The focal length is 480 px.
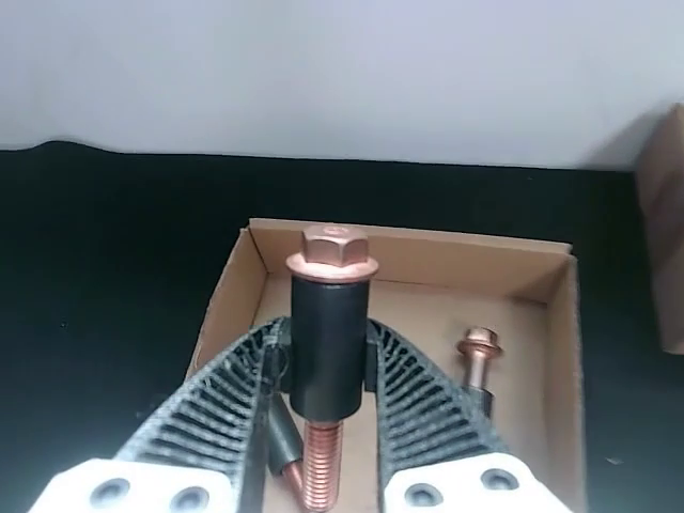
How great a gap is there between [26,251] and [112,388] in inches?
5.62

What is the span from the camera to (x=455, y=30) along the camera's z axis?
25.2 centimetres

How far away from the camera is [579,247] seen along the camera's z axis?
271mm

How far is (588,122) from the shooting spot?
285 mm

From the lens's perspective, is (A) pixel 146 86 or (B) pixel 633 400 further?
(A) pixel 146 86

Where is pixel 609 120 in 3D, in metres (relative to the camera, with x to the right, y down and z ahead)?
(0.156, -0.076, 0.281)

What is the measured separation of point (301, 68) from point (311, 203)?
0.085m

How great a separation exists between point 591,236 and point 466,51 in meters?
0.123

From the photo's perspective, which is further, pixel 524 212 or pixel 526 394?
pixel 524 212

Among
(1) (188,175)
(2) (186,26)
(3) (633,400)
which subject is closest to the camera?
(3) (633,400)

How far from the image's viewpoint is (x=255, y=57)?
285mm

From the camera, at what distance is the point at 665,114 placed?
0.886 feet

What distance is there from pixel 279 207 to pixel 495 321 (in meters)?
0.158

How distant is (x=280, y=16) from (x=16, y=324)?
255 millimetres

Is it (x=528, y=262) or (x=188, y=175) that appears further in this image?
(x=188, y=175)

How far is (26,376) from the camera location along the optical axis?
295mm

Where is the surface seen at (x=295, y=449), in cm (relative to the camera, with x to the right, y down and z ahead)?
(-2.0, 9.2, 22.6)

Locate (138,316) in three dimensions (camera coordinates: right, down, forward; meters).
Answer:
(-0.125, 0.040, 0.302)

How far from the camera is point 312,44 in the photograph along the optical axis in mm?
272

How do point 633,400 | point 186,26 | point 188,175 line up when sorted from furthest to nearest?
point 188,175, point 186,26, point 633,400

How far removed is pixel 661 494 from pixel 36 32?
0.406 metres

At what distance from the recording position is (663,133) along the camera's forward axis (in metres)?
0.267

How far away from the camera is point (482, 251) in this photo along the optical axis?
9.39 inches
